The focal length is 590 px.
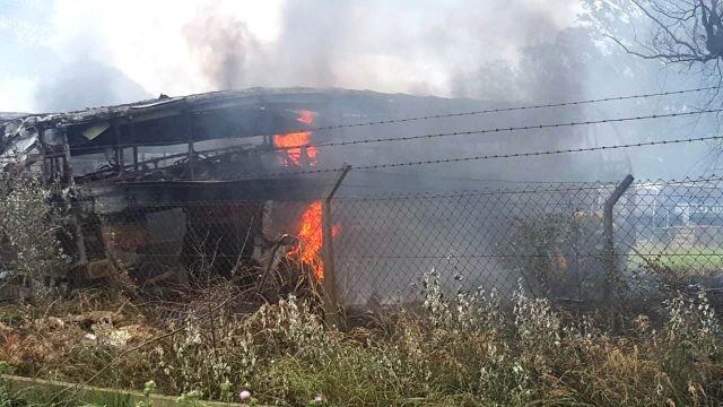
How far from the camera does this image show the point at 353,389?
3.91 m

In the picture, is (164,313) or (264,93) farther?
(264,93)

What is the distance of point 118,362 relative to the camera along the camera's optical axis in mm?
4410

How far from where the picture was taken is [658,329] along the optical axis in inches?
203

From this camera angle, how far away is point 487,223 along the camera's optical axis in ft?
35.5

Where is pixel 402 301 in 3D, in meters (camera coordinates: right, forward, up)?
(0.36, 5.09, -0.85)

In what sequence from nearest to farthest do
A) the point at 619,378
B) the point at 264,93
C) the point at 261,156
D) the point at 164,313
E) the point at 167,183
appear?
the point at 619,378
the point at 164,313
the point at 167,183
the point at 264,93
the point at 261,156

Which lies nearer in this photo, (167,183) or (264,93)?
(167,183)

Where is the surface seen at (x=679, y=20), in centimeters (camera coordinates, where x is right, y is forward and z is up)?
(533, 983, 306)

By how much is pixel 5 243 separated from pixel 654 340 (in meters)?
6.68

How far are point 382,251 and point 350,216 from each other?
807mm

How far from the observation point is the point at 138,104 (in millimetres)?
9953

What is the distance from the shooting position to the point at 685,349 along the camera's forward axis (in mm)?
3781

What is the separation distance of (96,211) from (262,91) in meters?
3.60

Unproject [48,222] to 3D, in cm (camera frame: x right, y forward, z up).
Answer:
(-371, 694, -22)

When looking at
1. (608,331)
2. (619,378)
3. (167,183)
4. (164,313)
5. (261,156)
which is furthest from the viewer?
(261,156)

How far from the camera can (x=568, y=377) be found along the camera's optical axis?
12.8 ft

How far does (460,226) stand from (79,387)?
294 inches

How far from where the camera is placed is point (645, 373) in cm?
371

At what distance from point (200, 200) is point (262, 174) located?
191 centimetres

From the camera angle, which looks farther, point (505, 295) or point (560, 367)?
point (505, 295)

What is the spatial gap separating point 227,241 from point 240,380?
4653 mm

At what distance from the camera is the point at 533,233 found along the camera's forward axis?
22.8 feet
